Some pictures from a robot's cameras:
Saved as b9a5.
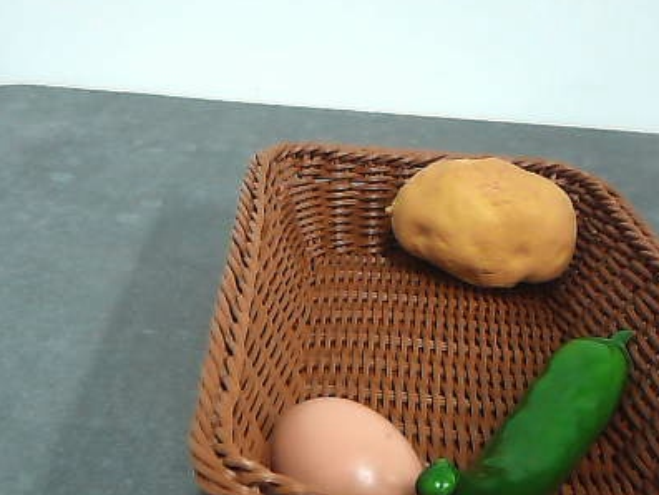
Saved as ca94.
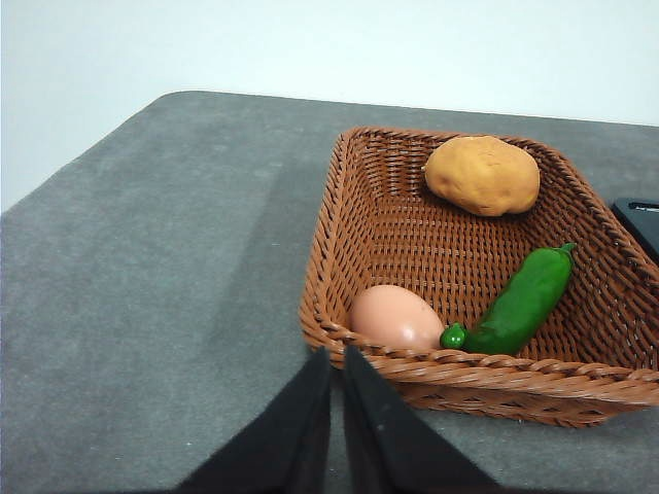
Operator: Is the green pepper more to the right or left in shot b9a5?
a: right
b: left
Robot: a: right
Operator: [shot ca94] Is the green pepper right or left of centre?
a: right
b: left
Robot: a: right
